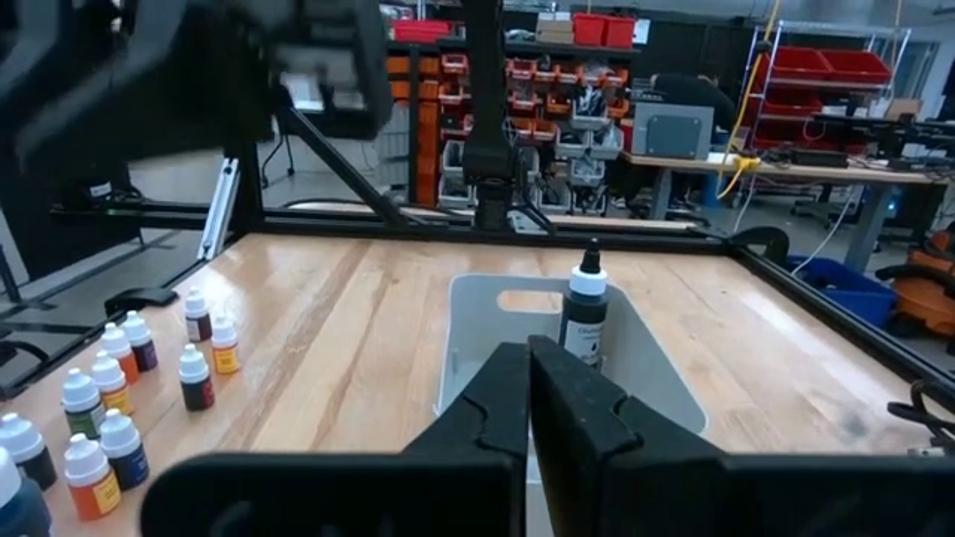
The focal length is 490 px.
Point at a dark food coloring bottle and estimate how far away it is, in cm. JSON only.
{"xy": [585, 297], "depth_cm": 36.9}
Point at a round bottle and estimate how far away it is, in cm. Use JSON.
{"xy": [84, 409], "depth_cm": 30.3}
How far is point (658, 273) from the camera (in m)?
0.648
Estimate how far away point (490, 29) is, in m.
0.556
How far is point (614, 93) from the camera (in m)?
2.076
